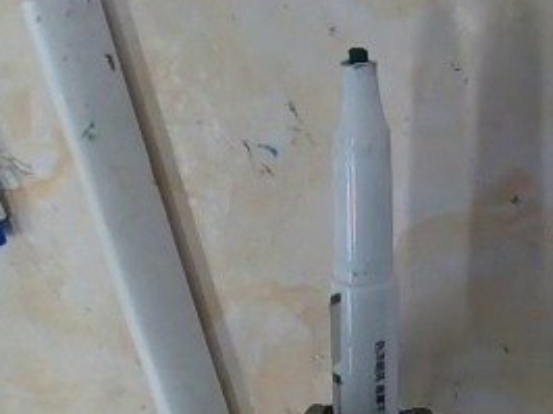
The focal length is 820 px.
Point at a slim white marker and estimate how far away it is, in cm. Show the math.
Position in the image: (63, 11)
Edge pixels: (82, 175), (147, 153)
Size in the image = sqrt((147 - 82)^2 + (175 - 153)^2) = 69 px
Actual size: about 1.2 cm
Distance from the camera = focal length * actual size / size in the image = 820 * 1.2 / 69 = 14.3 cm
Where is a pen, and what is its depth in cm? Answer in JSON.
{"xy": [362, 304], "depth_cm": 11.9}
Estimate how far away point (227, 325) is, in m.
0.16
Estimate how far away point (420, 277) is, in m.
0.14
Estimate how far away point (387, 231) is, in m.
0.12
